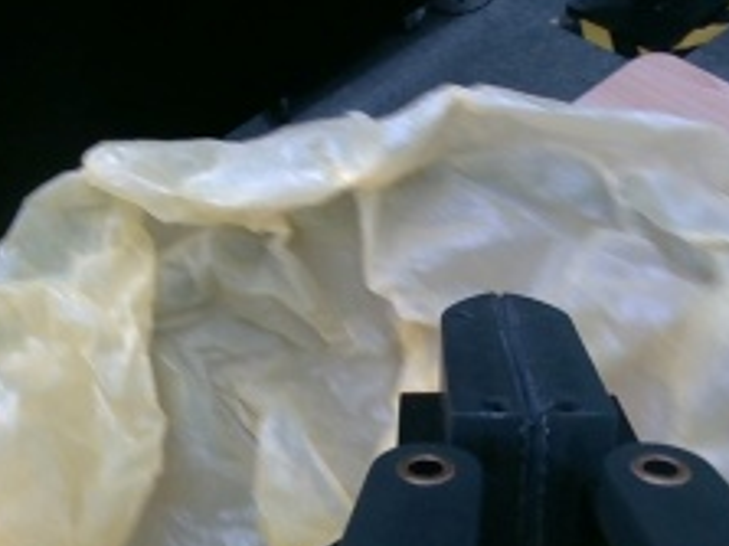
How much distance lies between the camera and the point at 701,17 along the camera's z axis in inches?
56.43

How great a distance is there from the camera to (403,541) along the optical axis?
2.42 inches

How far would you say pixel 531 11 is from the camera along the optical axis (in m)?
1.644

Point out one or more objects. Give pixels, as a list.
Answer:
- crumpled bag (237,292)

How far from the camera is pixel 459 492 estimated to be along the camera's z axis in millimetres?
68

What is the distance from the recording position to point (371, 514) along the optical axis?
66mm

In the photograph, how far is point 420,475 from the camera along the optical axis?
0.240 feet

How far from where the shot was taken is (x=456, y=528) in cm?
6.3

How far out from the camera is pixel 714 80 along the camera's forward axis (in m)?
0.545
